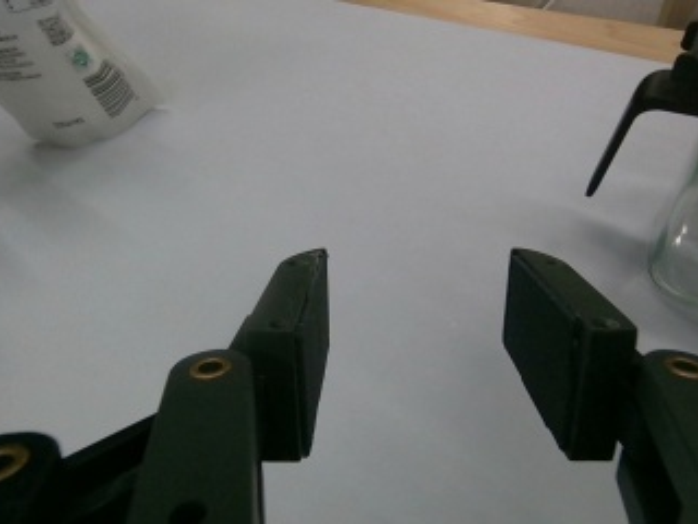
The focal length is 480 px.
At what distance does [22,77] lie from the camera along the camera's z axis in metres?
0.294

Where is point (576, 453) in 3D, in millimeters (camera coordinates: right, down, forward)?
(37, 31, 74)

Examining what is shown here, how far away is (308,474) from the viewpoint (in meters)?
0.174

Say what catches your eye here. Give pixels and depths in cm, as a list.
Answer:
- pouch (51, 66): 28.9 cm

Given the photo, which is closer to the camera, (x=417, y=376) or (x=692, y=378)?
(x=692, y=378)

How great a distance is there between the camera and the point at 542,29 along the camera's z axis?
36.2cm

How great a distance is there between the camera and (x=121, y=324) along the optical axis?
0.767 feet

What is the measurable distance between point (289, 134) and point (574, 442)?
0.265 m

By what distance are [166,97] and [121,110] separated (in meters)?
0.040

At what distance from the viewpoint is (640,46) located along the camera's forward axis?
0.325 m

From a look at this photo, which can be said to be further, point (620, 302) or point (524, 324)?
point (620, 302)

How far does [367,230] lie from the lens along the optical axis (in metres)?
0.241

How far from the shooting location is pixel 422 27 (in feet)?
1.178

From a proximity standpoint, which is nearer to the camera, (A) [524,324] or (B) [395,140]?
(A) [524,324]

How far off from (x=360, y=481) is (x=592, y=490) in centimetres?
7.8

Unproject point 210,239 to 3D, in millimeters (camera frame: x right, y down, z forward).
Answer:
(-73, -12, 258)

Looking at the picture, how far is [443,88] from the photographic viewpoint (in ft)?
0.999

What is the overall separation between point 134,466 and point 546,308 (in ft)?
0.226
